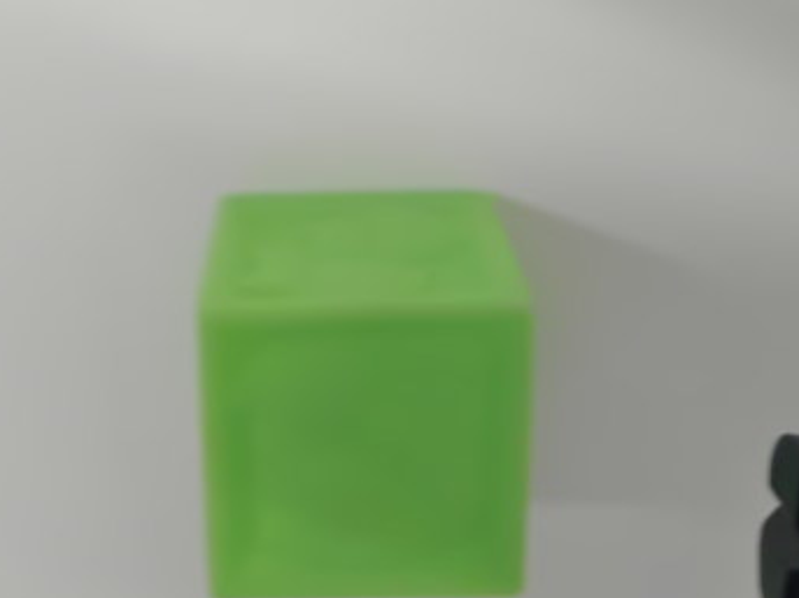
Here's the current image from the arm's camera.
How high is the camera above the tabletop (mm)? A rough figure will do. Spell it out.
Two hundred eighteen millimetres

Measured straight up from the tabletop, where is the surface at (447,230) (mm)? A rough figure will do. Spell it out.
Twenty-two millimetres

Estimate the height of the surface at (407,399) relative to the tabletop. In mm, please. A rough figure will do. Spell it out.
Fifty-five millimetres

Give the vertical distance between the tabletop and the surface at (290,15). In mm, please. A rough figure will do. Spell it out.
Zero millimetres

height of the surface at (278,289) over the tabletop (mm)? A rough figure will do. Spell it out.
Forty-five millimetres

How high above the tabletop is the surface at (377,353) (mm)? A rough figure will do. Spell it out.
Fifty-four millimetres

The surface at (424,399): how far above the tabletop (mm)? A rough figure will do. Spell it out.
Fifty-five millimetres

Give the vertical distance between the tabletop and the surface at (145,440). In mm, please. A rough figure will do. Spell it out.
Zero millimetres

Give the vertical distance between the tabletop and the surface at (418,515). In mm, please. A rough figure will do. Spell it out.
Fifty-seven millimetres

